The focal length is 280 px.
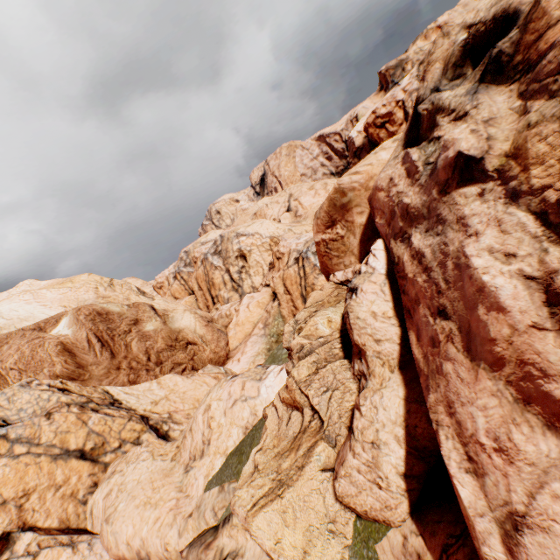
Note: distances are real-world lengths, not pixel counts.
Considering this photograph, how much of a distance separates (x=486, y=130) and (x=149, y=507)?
14.7 m

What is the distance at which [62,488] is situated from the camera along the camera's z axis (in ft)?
42.3

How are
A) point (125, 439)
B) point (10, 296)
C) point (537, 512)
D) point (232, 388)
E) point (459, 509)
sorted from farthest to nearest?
1. point (10, 296)
2. point (125, 439)
3. point (232, 388)
4. point (459, 509)
5. point (537, 512)

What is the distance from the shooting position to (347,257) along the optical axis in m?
8.69

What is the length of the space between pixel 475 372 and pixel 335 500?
437 centimetres

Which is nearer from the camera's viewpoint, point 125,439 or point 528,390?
point 528,390

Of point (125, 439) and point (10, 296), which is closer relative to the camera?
point (125, 439)

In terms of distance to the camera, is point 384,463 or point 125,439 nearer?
point 384,463

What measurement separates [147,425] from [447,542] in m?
17.5

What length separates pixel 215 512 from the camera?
875 centimetres

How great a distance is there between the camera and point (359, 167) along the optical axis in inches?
312

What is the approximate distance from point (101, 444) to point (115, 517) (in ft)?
17.1

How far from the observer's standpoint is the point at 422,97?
5680 millimetres

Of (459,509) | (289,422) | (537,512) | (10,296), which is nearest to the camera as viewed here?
(537,512)

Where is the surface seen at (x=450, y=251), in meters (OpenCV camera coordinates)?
(2.44, -0.41, 4.01)

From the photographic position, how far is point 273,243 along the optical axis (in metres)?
45.5

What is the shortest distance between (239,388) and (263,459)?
480cm

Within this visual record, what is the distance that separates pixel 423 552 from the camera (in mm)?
4191

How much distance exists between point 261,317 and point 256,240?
58.4ft

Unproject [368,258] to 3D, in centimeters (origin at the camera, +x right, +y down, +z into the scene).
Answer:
(209, -50, 658)

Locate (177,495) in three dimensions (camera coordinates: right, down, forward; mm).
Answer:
(-3919, 8221, 10672)

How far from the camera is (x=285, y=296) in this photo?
29281 millimetres

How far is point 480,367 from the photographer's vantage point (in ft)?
10.6
